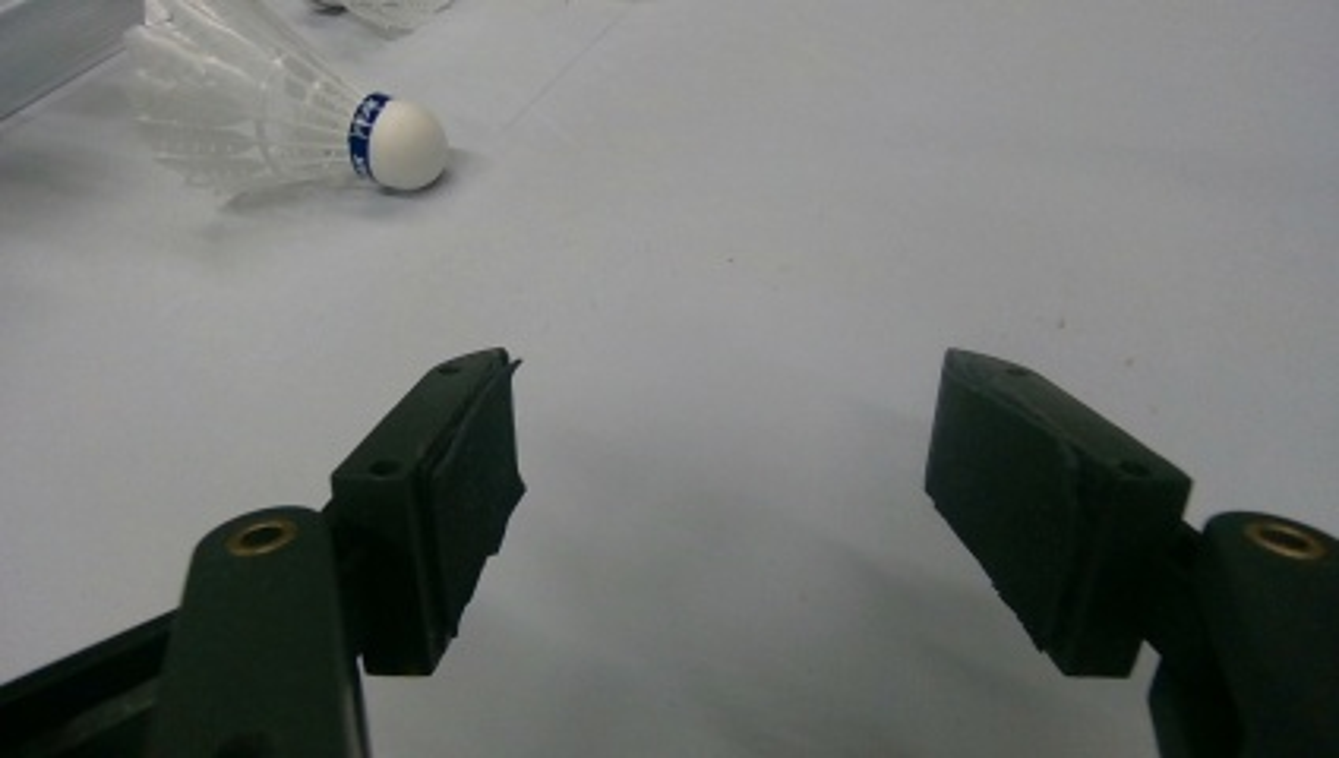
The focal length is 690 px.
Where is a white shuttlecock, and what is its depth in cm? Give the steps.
Pixel: (257, 121)
Opposite edges: (134, 96), (386, 96)
Apparent span = 386 − 134 = 252 px
Real span ≈ 6.7 cm
Depth = focal length × real span / apparent span = 690 × 6.7 / 252 = 18.3 cm
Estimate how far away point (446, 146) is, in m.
0.21
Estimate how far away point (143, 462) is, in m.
0.16
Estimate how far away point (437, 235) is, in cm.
19.6
